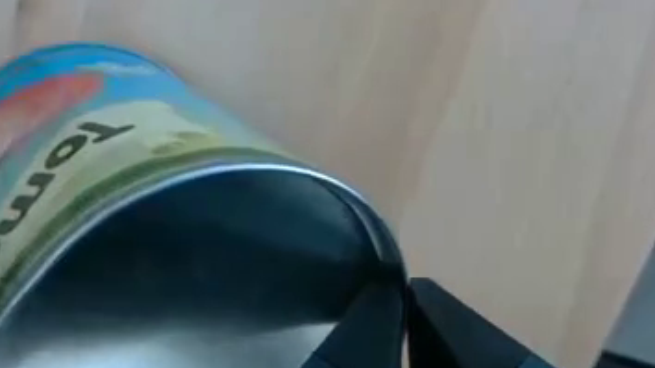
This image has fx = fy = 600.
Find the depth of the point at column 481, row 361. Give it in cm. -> roughly 7.1cm
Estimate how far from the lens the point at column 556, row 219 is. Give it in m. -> roughly 0.198m
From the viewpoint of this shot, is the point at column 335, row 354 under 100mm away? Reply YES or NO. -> YES
